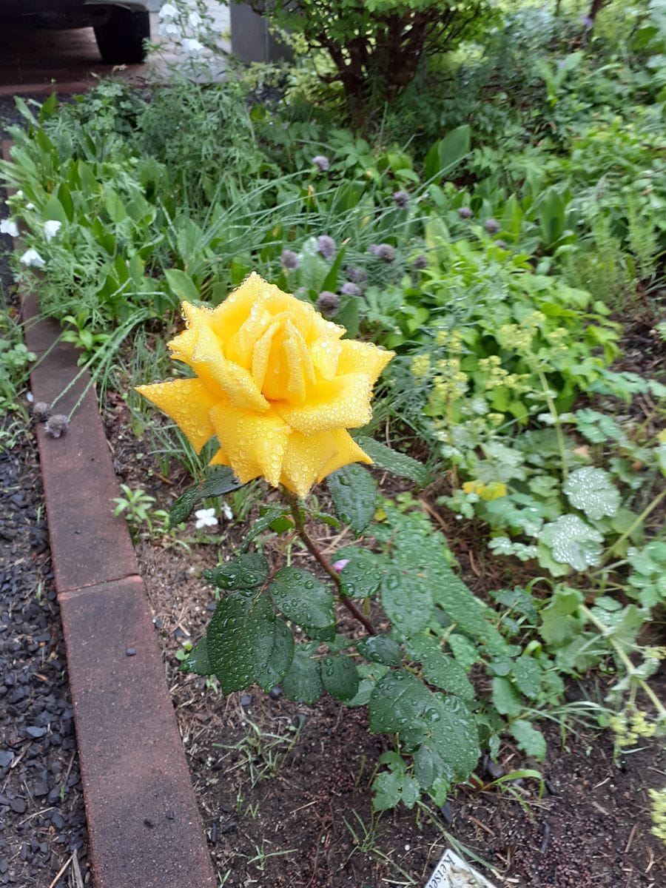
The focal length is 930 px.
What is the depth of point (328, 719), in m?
0.690
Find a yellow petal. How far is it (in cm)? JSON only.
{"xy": [216, 364], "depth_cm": 39.7}
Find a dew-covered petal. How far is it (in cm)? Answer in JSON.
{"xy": [332, 405], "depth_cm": 41.6}
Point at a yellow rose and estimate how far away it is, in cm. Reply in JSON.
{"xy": [270, 387], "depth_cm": 41.2}
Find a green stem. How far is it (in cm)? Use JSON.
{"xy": [324, 560], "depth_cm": 53.7}
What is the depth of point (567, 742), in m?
0.680
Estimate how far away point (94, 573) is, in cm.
76.1
